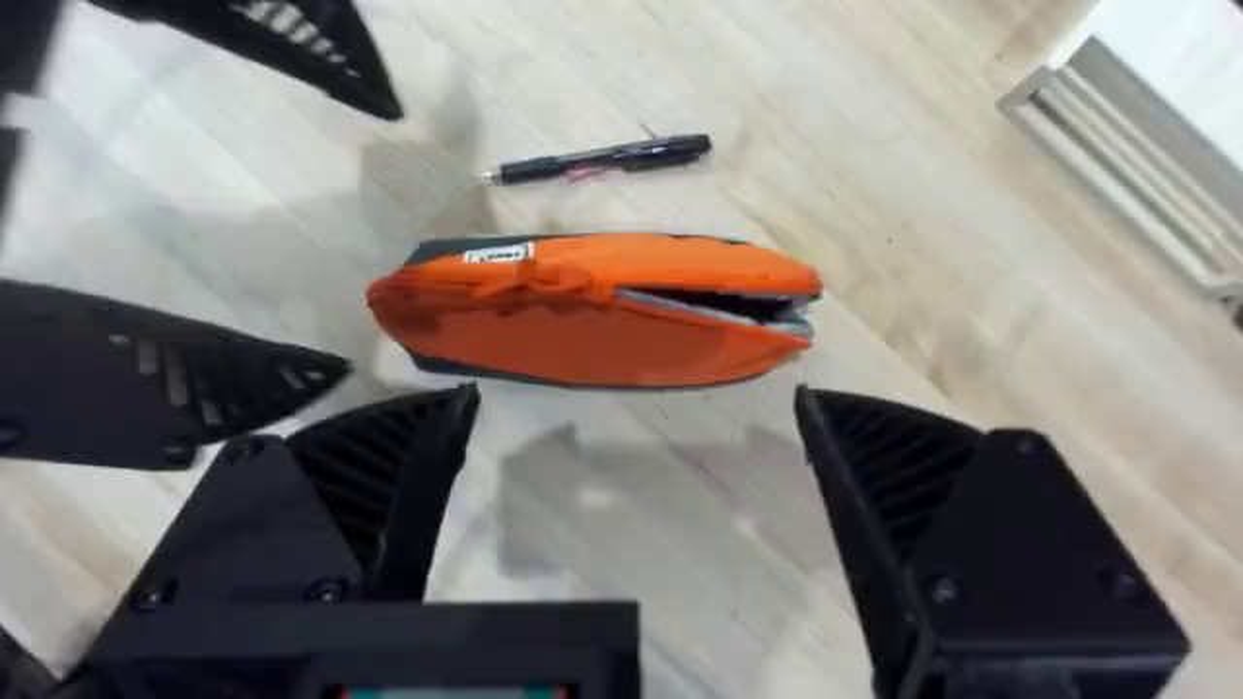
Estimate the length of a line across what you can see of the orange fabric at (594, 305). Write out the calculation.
Actual size ≈ 7.8 cm
Edge pixels: (591, 382), (597, 235)
Size in pixels = √((597 − 591)² + (382 − 235)²) = 147 px
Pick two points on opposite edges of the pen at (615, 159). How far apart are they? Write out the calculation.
Actual size ≈ 13.7 cm
Edge pixels: (484, 178), (711, 146)
Size in pixels = √((711 − 484)² + (178 − 146)²) = 229 px
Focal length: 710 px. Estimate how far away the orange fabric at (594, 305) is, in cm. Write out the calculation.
Depth = focal length × actual size / size in pixels = 710 × 7.8 / 147 = 37.7 cm
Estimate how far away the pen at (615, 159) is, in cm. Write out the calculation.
Depth = focal length × actual size / size in pixels = 710 × 13.7 / 229 = 42.5 cm
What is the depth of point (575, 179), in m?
0.431
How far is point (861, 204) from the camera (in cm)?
44.1
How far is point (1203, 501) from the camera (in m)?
0.435
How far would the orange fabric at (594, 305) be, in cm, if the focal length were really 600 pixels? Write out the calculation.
Depth = focal length × actual size / size in pixels = 600 × 7.8 / 147 = 31.8 cm
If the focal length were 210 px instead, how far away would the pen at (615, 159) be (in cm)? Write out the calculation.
Depth = focal length × actual size / size in pixels = 210 × 13.7 / 229 = 12.6 cm
